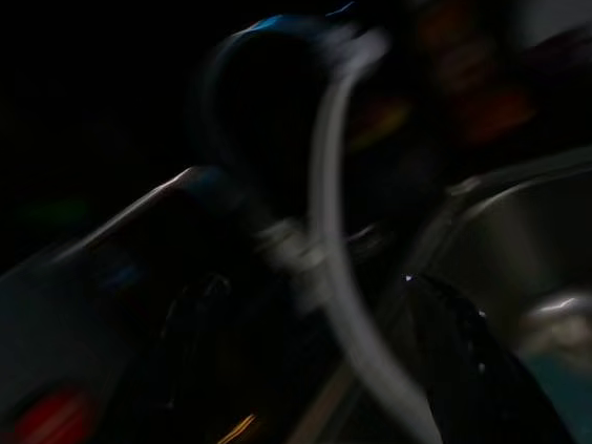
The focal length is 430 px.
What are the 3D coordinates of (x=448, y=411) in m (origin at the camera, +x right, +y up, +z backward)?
(0.029, -0.036, -0.081)

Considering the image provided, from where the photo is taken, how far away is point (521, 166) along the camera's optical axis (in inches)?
22.06

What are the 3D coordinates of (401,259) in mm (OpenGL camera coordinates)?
(127, -45, -518)

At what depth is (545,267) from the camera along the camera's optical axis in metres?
0.565

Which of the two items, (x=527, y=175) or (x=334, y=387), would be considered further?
(x=527, y=175)

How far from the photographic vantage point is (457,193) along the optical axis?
59.8 centimetres

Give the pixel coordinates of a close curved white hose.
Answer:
[341, 278]

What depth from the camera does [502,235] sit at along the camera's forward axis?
0.560 metres

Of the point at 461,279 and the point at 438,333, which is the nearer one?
the point at 438,333

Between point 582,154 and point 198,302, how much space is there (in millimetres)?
563

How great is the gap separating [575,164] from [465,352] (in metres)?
0.537

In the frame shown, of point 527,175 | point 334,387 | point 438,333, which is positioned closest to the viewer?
point 438,333

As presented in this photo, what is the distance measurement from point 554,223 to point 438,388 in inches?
21.36

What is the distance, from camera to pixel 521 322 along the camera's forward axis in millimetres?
571

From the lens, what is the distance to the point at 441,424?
0.084 metres

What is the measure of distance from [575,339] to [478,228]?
0.179m

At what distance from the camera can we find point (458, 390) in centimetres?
7.8

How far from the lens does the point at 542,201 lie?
538 millimetres
